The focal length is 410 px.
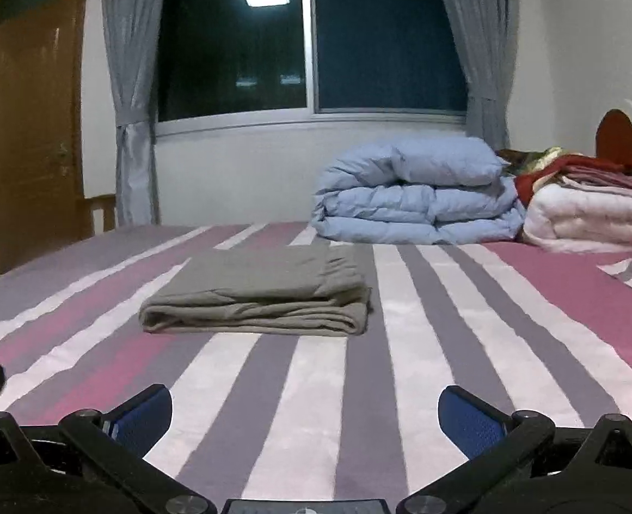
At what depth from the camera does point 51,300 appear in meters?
0.638

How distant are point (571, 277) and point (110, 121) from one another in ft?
6.871

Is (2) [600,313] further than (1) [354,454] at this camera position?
Yes

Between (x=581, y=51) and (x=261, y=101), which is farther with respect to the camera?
(x=261, y=101)

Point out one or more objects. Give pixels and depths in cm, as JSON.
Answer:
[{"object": "light blue duvet", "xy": [416, 198], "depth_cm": 99.0}, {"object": "white quilt", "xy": [601, 219], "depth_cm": 86.4}]

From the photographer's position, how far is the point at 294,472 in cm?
23.8

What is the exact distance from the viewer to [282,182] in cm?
190.2

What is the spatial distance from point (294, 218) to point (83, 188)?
46.05 inches

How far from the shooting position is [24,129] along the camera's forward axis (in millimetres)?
1832

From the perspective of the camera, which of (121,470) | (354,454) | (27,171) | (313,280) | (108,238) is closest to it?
(121,470)

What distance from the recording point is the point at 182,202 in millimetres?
1935

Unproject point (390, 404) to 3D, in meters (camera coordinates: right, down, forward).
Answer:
(0.062, 0.121, 0.315)

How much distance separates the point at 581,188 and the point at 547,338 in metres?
0.669

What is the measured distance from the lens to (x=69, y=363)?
38.8cm

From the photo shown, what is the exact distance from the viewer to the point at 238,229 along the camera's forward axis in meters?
1.339

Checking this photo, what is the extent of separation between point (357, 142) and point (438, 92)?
50.5 centimetres

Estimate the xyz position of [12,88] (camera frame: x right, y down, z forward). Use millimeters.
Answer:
(-1823, -1078, 1784)

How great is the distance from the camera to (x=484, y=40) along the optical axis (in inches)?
63.82
